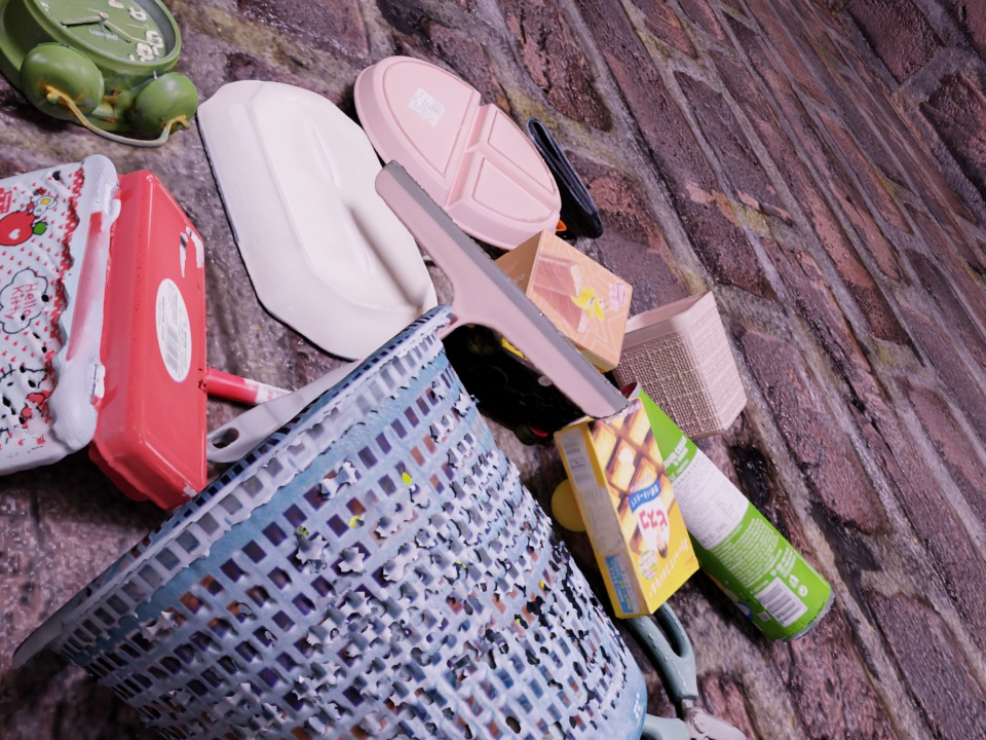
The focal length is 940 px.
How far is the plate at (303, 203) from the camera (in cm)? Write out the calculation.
Edges: (245, 79), (368, 355)
Real span across the line of sight ≈ 22.8 cm
Apparent span = √((368 − 245)² + (355 − 79)²) = 302 px
Distance from the camera = focal length × real span ÷ apparent span = 940 × 22.8 ÷ 302 = 71.0 cm
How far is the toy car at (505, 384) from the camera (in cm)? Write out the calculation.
Edges: (448, 335), (555, 432)
Real span across the line of sight ≈ 10.7 cm
Apparent span = √((555 − 448)² + (432 − 335)²) = 144 px
Distance from the camera = focal length × real span ÷ apparent span = 940 × 10.7 ÷ 144 = 69.8 cm
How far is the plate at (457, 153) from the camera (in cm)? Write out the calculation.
Edges: (367, 67), (553, 230)
Real span across the line of sight ≈ 22.7 cm
Apparent span = √((553 − 367)² + (230 − 67)²) = 247 px
Distance from the camera = focal length × real span ÷ apparent span = 940 × 22.7 ÷ 247 = 86.4 cm
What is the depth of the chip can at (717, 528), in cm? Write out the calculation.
Edges: (626, 393), (830, 607)
Real span across the line of sight ≈ 24.0 cm
Apparent span = √((830 − 626)² + (607 − 393)²) = 296 px
Distance from the camera = focal length × real span ÷ apparent span = 940 × 24.0 ÷ 296 = 76.2 cm
